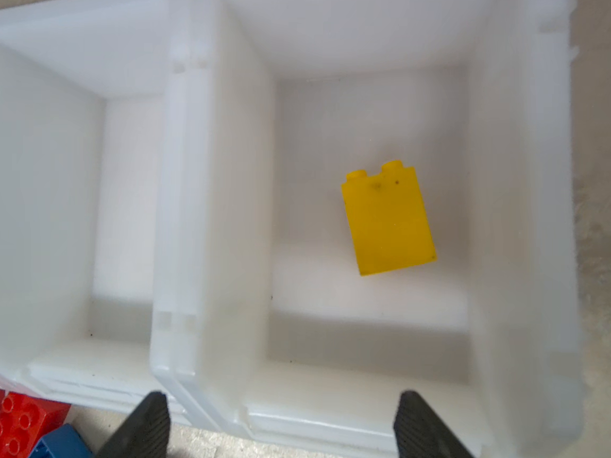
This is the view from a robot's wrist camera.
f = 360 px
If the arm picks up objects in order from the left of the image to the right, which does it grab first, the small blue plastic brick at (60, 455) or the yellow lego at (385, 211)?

The small blue plastic brick.

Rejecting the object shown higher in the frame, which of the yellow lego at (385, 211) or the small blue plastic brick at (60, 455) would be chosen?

The small blue plastic brick.

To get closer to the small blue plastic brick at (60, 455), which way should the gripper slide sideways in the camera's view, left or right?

Left.

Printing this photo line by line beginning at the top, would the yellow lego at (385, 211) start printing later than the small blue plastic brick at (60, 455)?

No.

